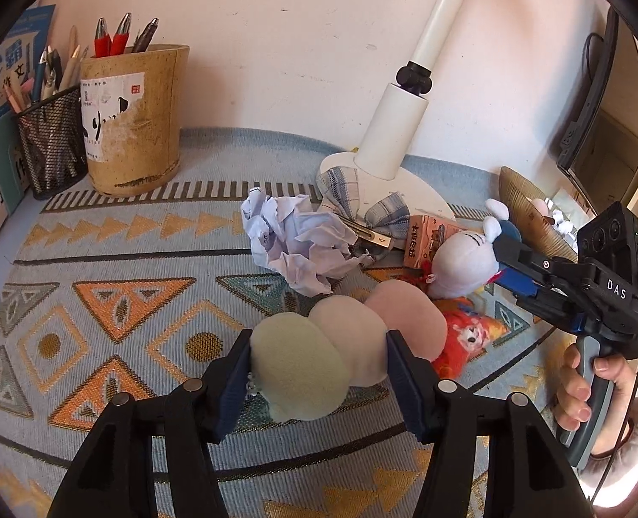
Check whether the camera can see a plaid bow. Yes or no?
Answer:
Yes
Depth to the point at column 340, row 126, please. Answer in a sentence.
Answer:
Judging by eye, the point at column 340, row 126 is 30.3 cm from the camera.
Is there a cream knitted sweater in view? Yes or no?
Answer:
No
distance from camera to the point at column 143, row 123? Answer in a sentence.
Answer:
The point at column 143, row 123 lies at roughly 14.4 cm from the camera.
What's the distance from my viewpoint to the crumpled paper ball? Answer in a sentence. If it isn't there, say null.
Answer:
From the viewpoint of this photo, the crumpled paper ball is 15.3 cm away.
